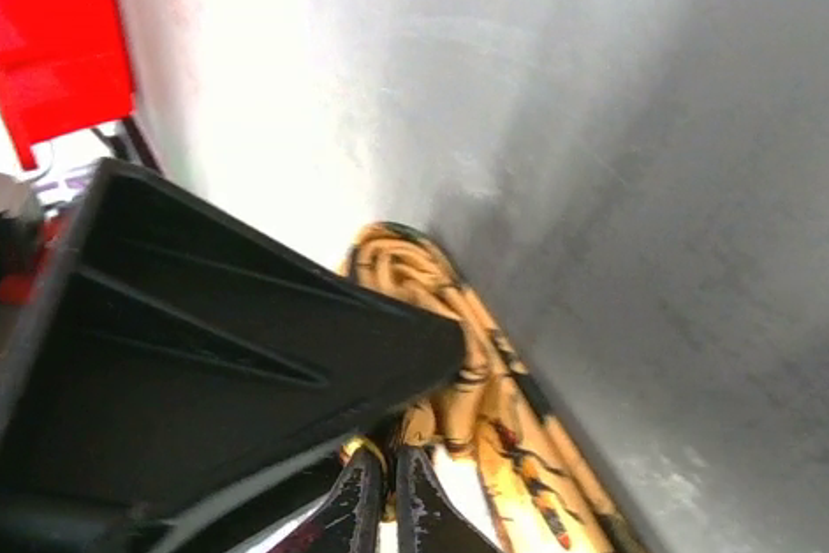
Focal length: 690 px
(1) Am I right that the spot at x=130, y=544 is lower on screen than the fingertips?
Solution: Yes
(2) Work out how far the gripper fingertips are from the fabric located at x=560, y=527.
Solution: About 3.8 cm
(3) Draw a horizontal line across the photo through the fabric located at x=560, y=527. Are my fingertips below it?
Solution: No
